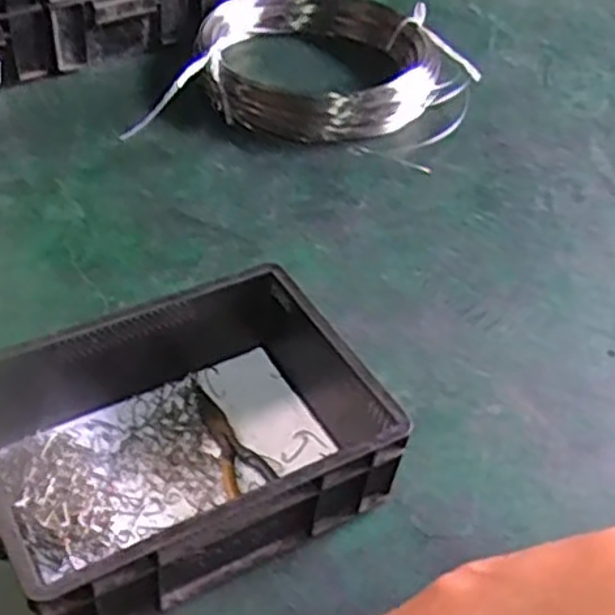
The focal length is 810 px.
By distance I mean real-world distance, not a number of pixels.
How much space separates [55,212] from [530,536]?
697 mm

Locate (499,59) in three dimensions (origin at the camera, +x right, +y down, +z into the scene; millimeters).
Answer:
(337, -436, 1451)

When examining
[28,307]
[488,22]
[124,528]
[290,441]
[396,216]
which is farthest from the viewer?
[488,22]

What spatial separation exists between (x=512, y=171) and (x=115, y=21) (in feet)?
2.17

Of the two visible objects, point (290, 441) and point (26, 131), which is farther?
point (26, 131)

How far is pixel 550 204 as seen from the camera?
1.17m

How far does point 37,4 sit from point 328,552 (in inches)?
35.98

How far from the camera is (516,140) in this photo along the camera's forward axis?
1.28 m

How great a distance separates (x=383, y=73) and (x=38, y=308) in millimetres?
784

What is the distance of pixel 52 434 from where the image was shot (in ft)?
2.55

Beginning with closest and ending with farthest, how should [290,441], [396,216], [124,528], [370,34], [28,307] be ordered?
[124,528] < [290,441] < [28,307] < [396,216] < [370,34]

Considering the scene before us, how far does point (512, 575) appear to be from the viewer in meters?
0.25

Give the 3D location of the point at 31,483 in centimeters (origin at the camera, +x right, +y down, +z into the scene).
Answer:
(-24.7, 15.8, 71.9)

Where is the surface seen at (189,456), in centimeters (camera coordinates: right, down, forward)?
(-11.4, 14.5, 78.5)

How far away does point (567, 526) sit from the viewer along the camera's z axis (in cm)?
76.9

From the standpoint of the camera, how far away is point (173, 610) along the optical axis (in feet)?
2.18

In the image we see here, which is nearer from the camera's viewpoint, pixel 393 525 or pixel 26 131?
pixel 393 525

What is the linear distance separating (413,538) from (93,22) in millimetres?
943

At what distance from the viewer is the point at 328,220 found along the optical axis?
3.596ft

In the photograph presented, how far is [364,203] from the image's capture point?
1134 millimetres

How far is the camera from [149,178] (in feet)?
3.69

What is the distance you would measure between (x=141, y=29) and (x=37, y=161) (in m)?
0.34
